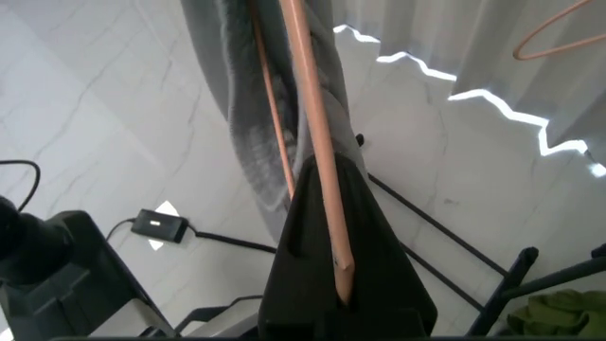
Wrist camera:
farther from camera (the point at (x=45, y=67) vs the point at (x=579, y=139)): The point at (x=45, y=67)
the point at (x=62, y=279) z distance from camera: 42.9cm
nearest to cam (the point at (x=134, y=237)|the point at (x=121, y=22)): The point at (x=134, y=237)
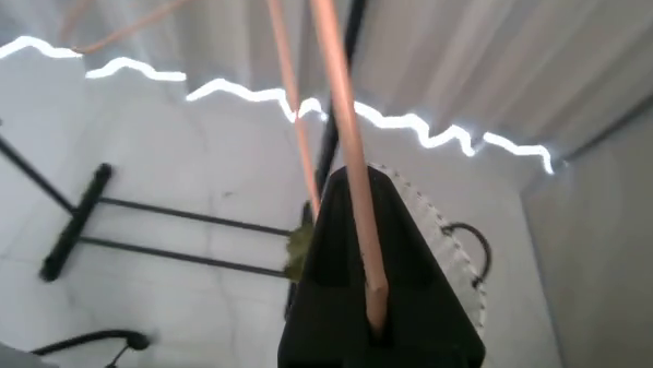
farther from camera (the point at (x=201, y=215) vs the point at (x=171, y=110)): The point at (x=171, y=110)
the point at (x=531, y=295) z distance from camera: 122.1cm
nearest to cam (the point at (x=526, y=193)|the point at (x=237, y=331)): The point at (x=237, y=331)
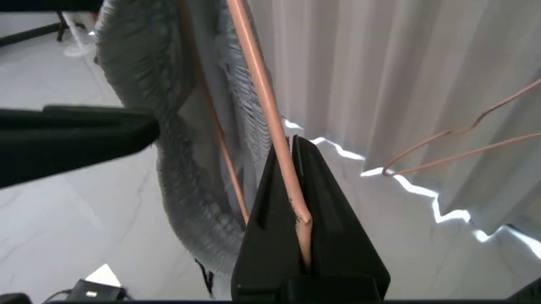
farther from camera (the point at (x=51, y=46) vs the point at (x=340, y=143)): The point at (x=51, y=46)
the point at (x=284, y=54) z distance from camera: 146.6cm
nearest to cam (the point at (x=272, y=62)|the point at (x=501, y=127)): The point at (x=501, y=127)
